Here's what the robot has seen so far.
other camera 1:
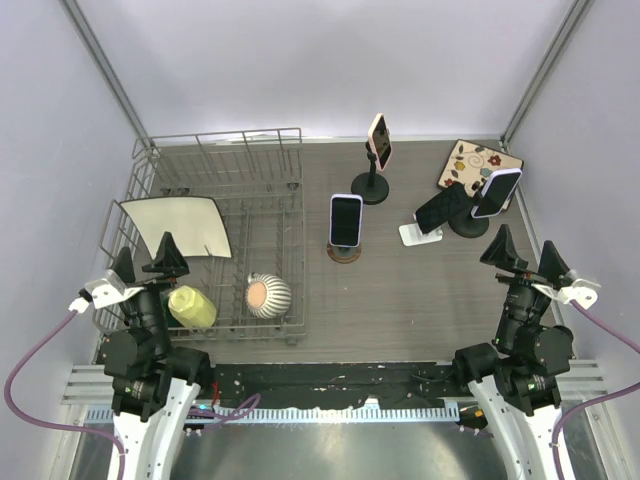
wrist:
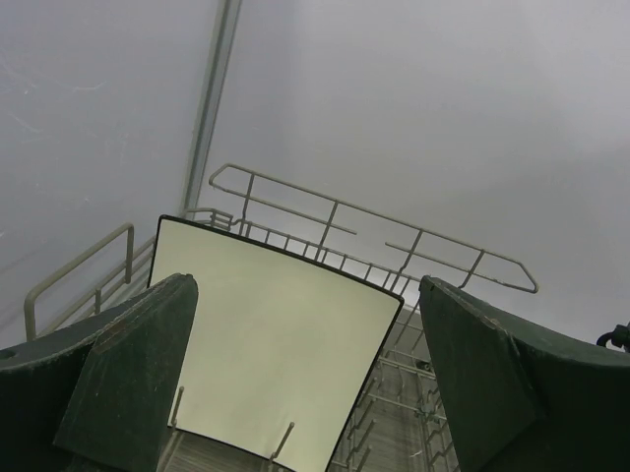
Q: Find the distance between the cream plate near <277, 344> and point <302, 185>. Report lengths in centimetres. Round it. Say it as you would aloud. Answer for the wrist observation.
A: Forty-five centimetres
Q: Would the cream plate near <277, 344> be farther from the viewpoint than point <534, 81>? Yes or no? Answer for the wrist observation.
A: No
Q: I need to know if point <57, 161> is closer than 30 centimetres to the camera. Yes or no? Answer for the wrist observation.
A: No
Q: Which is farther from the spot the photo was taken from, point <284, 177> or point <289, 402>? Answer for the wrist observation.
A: Point <284, 177>
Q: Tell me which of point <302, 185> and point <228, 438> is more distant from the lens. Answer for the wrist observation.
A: Point <302, 185>
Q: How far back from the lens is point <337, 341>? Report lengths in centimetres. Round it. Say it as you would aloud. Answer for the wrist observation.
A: Thirty-four centimetres
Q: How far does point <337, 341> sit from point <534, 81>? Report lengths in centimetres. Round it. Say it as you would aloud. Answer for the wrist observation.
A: Fifty-six centimetres
